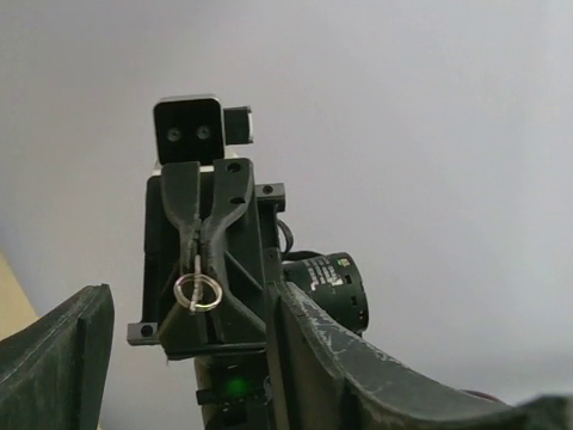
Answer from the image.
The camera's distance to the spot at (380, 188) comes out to 76.4cm.
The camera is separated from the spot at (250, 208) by 27.1cm.
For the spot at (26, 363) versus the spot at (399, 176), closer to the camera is the spot at (26, 363).
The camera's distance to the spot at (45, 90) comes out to 76.3cm.
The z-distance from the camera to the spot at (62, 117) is 76.4cm.
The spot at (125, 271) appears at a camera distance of 77.6cm.
